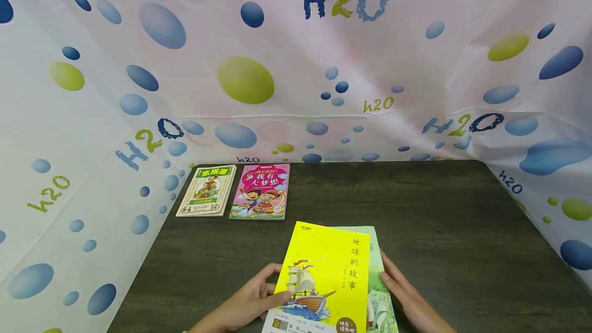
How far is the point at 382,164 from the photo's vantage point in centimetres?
74.2

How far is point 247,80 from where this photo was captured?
0.474m

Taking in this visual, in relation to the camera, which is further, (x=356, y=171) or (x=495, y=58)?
(x=356, y=171)

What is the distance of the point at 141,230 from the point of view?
0.610 meters

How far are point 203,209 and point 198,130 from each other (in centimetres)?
25.8

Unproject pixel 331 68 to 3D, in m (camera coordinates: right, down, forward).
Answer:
(0.071, -0.219, 0.441)

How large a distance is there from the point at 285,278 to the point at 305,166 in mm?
421

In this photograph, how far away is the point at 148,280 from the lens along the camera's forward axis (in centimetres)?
52.3

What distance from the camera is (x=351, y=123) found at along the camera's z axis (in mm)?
574

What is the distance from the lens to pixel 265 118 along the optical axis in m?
0.572

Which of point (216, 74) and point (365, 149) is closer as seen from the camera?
point (216, 74)

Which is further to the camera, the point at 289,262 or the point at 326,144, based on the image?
the point at 326,144

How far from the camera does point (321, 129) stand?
603 millimetres

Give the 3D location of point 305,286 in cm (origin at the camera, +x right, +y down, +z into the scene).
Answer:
(1.6, 25.3, 41.3)

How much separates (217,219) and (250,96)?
1.277 ft

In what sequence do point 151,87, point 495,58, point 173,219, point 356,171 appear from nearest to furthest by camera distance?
point 495,58 → point 151,87 → point 173,219 → point 356,171

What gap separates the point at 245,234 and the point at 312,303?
270 millimetres

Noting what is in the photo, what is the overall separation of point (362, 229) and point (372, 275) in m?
0.104

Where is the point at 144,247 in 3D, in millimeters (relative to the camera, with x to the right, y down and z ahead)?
(-420, 246, 599)

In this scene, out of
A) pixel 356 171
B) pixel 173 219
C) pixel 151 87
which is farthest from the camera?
pixel 356 171

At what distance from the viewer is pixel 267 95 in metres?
0.503

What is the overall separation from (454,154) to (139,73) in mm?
910

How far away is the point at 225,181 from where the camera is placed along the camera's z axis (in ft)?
2.332
